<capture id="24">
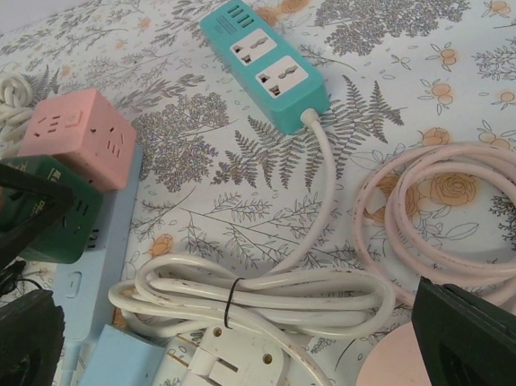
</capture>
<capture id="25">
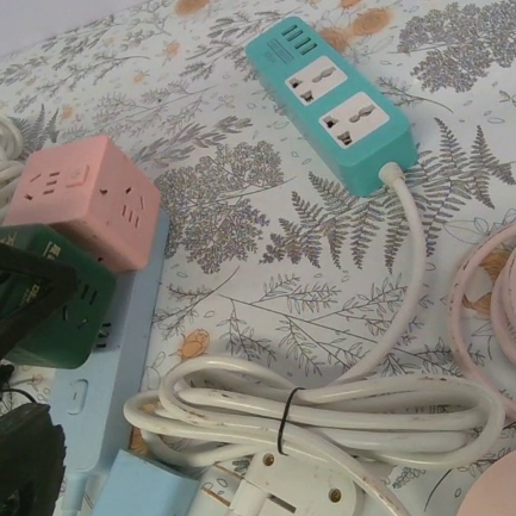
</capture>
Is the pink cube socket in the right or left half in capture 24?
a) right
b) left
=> b
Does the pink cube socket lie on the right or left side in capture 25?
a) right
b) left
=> b
